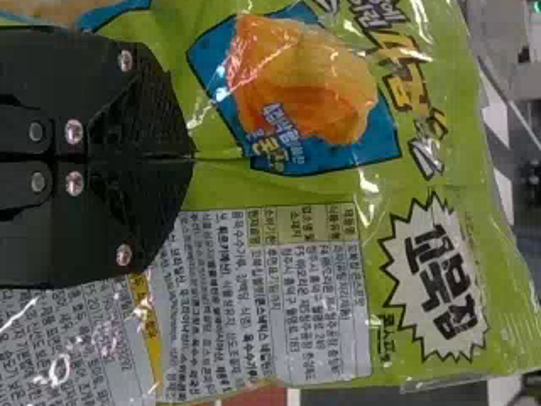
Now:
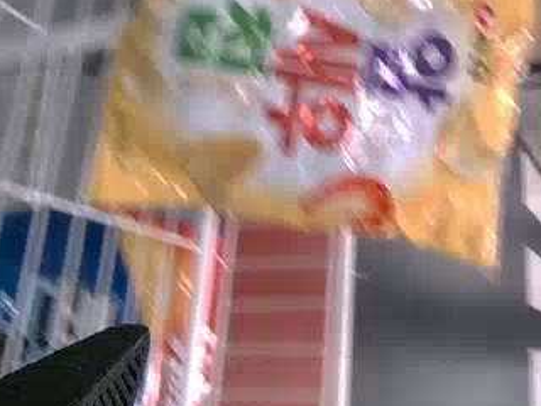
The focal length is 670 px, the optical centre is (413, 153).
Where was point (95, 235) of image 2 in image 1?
out of view
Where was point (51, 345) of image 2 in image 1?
out of view
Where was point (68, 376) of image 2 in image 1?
on the gripper
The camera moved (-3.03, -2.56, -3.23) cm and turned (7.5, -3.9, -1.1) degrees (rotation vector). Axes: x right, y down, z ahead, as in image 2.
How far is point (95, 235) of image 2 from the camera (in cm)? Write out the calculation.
In image 1: out of view, so can't triangulate
Depth ≈ 40.4 cm
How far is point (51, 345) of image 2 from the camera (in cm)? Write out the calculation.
In image 1: out of view, so can't triangulate
Depth ≈ 38.2 cm
